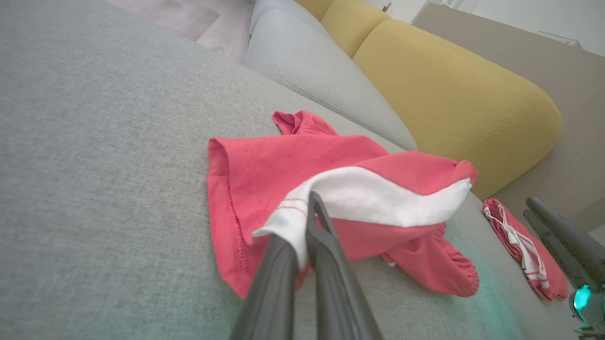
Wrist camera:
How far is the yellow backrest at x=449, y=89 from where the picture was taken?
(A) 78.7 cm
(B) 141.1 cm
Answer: (A) 78.7 cm
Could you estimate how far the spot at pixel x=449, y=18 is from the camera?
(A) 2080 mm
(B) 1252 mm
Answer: (B) 1252 mm
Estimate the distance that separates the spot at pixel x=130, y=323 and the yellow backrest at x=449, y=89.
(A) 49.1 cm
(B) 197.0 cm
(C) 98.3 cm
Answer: (C) 98.3 cm
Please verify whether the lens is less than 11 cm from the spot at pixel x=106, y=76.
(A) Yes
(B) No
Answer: (B) No
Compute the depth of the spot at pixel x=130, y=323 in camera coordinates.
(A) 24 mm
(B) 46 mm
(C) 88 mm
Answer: (C) 88 mm
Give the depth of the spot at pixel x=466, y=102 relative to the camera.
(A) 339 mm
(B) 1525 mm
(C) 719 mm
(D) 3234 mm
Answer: (C) 719 mm
